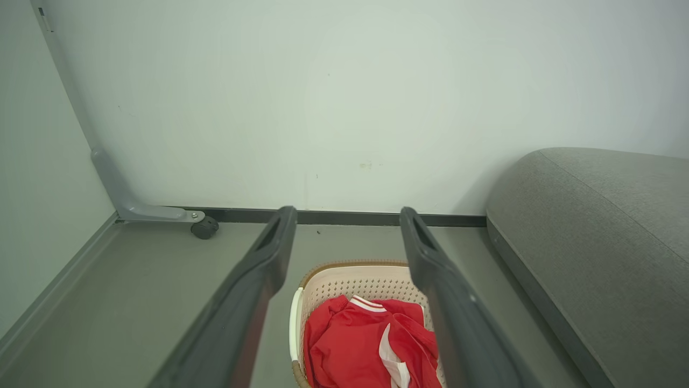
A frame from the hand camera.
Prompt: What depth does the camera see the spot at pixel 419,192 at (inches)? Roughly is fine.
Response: 29

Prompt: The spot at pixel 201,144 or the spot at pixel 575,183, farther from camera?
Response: spot at pixel 201,144

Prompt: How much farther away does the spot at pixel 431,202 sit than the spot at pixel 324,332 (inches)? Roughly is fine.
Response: 11

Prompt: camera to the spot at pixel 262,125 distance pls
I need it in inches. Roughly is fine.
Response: 23

